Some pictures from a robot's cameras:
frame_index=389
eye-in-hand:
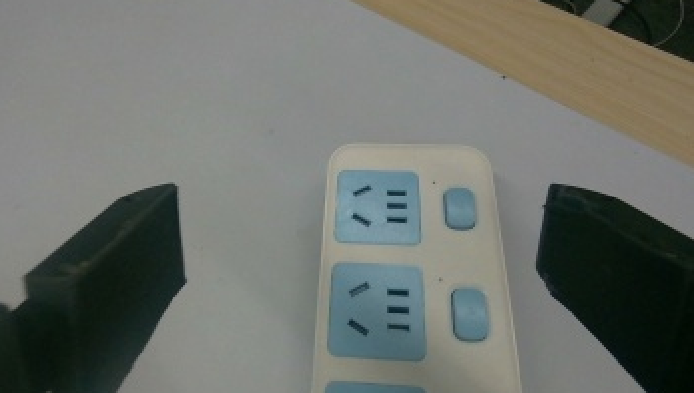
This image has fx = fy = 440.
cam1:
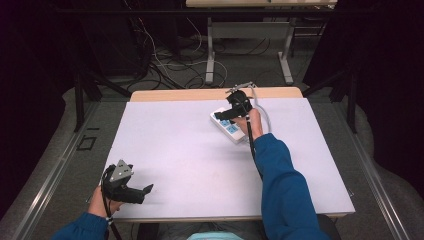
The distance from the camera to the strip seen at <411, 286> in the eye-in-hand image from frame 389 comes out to 6.4 inches.
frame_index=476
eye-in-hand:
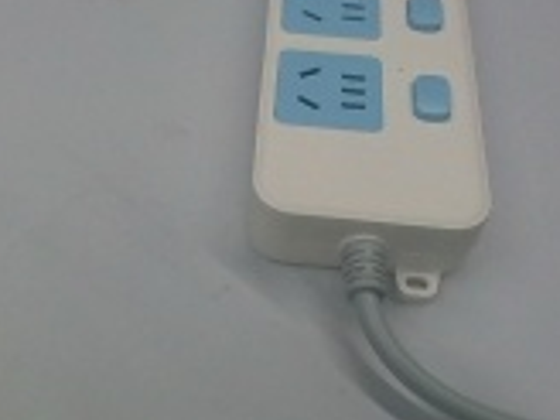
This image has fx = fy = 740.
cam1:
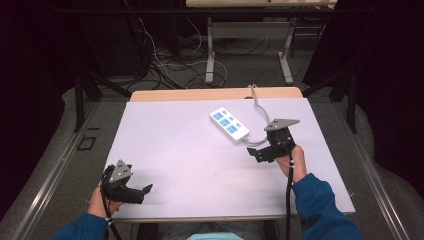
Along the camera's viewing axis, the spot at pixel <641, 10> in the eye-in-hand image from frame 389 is 45.8 inches out.
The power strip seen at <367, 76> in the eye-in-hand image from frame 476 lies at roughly 9.8 inches from the camera.
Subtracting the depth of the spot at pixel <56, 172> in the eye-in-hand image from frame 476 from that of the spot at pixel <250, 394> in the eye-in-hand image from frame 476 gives -1.6 inches.
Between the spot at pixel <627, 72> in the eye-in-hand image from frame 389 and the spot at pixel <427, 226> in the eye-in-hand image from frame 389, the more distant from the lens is the spot at pixel <627, 72> in the eye-in-hand image from frame 389.
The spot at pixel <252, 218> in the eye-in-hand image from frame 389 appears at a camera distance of 8.4 inches.
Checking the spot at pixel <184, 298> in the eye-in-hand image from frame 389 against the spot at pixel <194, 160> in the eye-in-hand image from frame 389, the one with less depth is the spot at pixel <184, 298> in the eye-in-hand image from frame 389.
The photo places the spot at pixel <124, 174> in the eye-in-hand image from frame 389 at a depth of 8.9 inches.
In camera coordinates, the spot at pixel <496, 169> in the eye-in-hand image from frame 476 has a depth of 10.6 inches.
